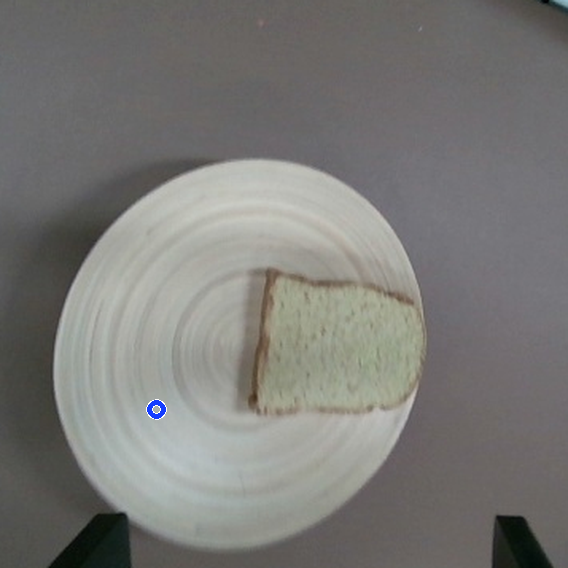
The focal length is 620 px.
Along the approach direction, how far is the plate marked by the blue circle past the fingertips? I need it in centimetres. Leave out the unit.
29.2
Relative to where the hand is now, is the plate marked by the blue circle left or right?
left
